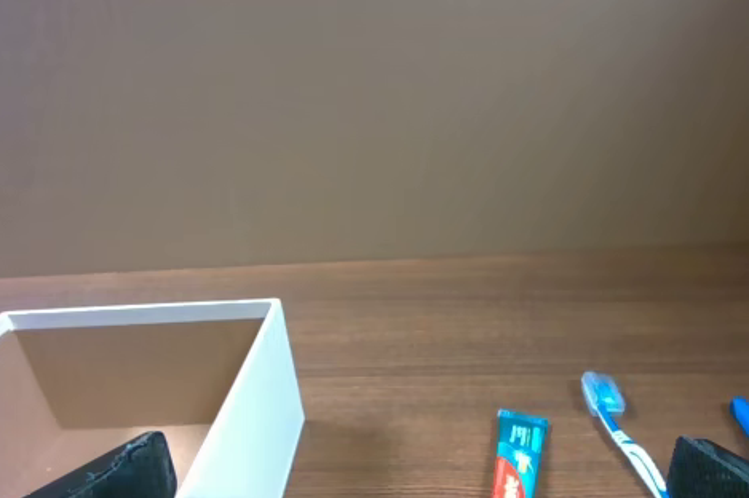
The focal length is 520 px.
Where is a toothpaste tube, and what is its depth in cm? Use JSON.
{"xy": [523, 428], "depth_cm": 34.8}
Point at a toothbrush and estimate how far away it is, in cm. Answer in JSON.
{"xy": [601, 391], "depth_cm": 37.7}
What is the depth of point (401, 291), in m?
0.556
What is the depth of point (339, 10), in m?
0.507
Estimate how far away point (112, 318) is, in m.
0.338
